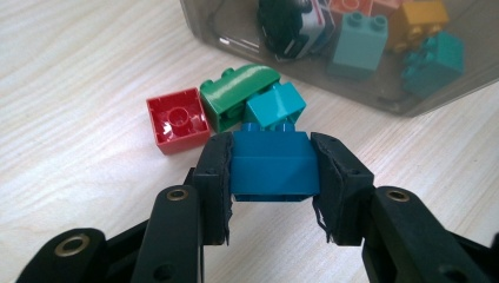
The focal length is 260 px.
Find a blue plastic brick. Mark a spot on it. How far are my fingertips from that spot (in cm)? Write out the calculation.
Where the fingertips would meet: at (271, 158), depth ~ 11.4 cm
Blue plastic brick: at (436, 64), depth ~ 13.5 cm
Ahead = object depth - fingertip depth = 13.5 - 11.4 = 2.1 cm
Right of the fingertips ~ 9.0 cm
Down from the fingertips ~ -4.9 cm
Straight-line distance = sqrt(ahead**2 + right**2 + down**2) = sqrt(2.1**2 + 9.0**2 + (-4.9)**2) = 10.5 cm
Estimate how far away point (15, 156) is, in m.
0.160
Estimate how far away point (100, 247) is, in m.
0.058
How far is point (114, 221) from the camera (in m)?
0.152
